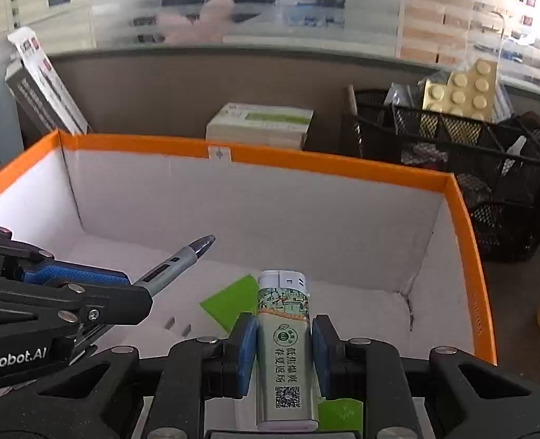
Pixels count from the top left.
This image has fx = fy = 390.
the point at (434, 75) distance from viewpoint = 33 cm.
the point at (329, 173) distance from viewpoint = 23 cm.
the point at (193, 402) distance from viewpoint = 7 cm.
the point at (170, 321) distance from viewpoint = 25 cm.
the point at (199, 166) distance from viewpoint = 25 cm.
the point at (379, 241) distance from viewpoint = 25 cm.
